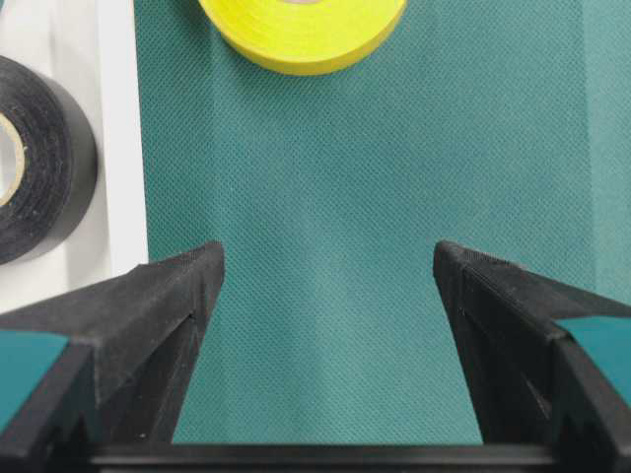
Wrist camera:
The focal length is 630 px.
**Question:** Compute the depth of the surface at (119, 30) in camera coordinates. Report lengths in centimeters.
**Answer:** 17.5 centimeters

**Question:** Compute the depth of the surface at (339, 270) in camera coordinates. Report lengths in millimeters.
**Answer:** 217 millimeters

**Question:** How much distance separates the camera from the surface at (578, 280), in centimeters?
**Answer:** 21.4 centimeters

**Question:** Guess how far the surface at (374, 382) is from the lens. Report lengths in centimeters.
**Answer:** 21.7 centimeters

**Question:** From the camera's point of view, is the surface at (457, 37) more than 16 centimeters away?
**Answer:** yes

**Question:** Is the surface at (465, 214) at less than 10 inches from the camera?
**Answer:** yes

